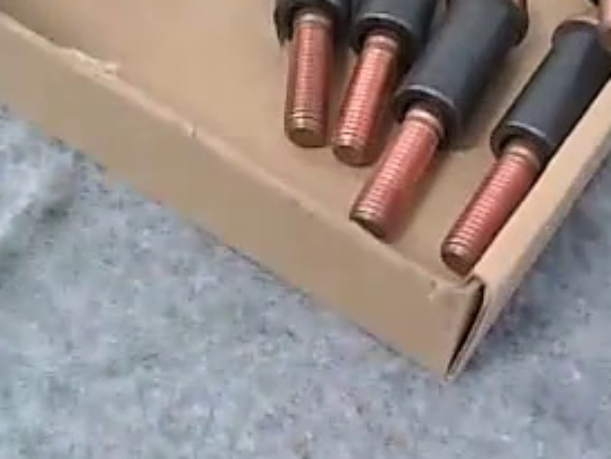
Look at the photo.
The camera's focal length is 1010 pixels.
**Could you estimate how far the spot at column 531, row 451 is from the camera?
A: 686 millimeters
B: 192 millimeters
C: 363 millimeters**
B: 192 millimeters

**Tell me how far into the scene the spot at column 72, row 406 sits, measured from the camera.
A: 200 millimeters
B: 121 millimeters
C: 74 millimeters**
A: 200 millimeters

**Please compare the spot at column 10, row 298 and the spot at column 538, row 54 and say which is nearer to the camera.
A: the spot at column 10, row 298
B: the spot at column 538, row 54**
A: the spot at column 10, row 298

